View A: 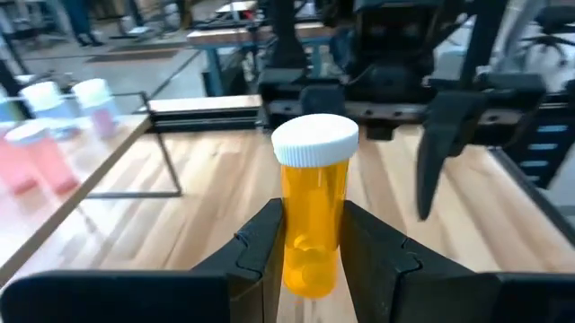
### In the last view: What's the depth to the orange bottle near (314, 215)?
Looks like 94 mm.

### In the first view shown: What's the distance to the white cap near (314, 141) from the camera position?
I'd say 84 mm.

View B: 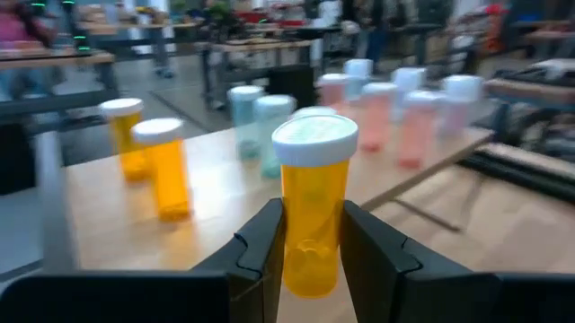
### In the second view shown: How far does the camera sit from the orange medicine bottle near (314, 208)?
Around 93 mm.

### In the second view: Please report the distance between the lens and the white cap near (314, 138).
Maybe 85 mm.

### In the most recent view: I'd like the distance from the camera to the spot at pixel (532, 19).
Maybe 4065 mm.

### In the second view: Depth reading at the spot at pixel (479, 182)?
523 mm from the camera.

